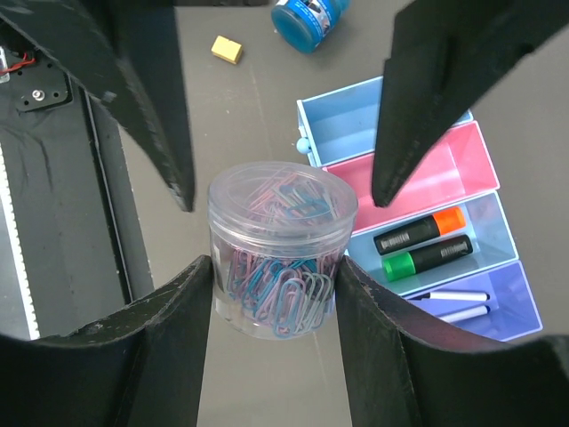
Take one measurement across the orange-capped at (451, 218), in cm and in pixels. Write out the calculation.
Real size ≈ 3.3 cm
Edges: (438, 224), (463, 214)
Size in pixels = √((463 − 438)² + (224 − 214)²) = 27 px
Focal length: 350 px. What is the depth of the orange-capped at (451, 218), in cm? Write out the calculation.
Distance from the camera = focal length × real size ÷ size in pixels = 350 × 3.3 ÷ 27 = 42.8 cm
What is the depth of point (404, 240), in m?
0.406
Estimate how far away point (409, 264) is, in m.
0.403
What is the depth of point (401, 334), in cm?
7.2
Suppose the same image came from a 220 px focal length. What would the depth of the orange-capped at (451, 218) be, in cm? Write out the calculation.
Distance from the camera = focal length × real size ÷ size in pixels = 220 × 3.3 ÷ 27 = 26.9 cm
